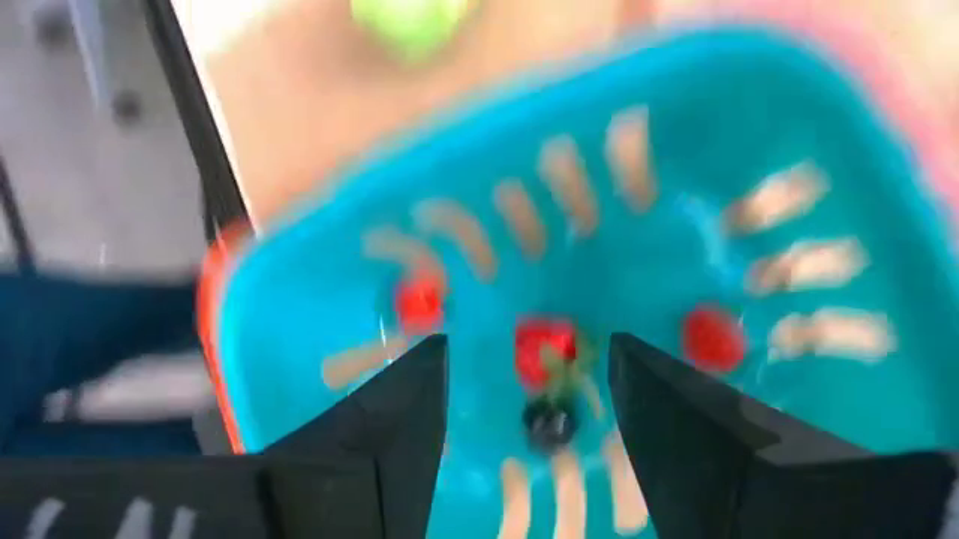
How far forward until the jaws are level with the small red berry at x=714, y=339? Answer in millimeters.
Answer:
Along the tool axis, the small red berry at x=714, y=339 sits beyond the tool tip by 82 mm.
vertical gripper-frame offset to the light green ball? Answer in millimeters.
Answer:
To bring the jaws onto the light green ball vertically in the wrist view, the gripper should travel 82 mm up.
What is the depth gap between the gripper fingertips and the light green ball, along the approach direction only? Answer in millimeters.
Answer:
Along the tool axis, the light green ball sits beyond the tool tip by 144 mm.
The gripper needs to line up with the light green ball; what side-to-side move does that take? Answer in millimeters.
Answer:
With respect to the gripper tips, the lateral displacement of the light green ball is 43 mm left.
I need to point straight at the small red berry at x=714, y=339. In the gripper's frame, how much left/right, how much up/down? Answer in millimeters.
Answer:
To center the small red berry at x=714, y=339 on the tool axis, the gripper moves 83 mm right and 41 mm down.
